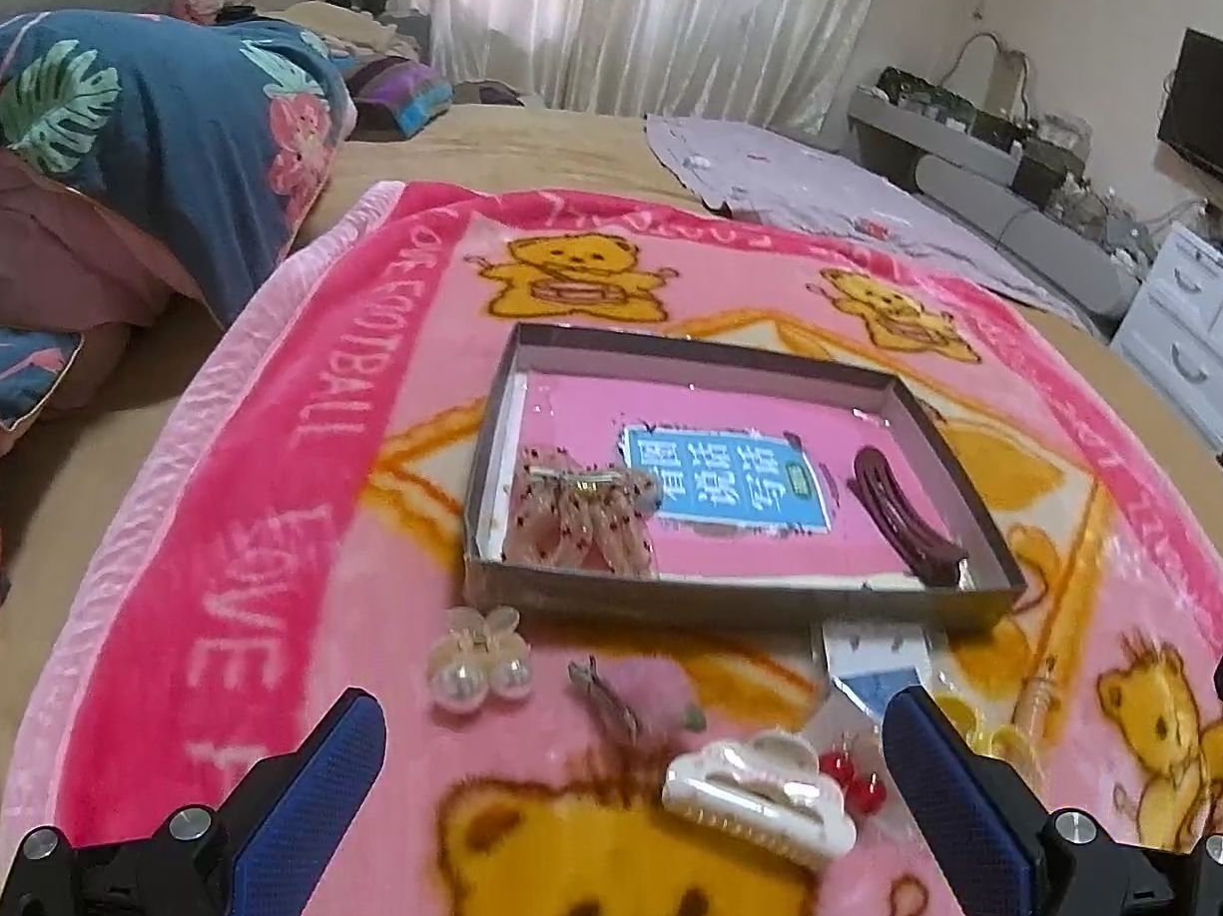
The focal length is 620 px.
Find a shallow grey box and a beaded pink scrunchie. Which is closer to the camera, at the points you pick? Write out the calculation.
Shallow grey box: at (550, 350), depth ~ 42.4 cm
Beaded pink scrunchie: at (572, 517), depth ~ 28.9 cm
Compare the depths: 28.9 < 42.4
Closer: beaded pink scrunchie
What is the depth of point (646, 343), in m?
0.430
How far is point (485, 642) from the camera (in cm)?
24.3
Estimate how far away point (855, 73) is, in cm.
223.8
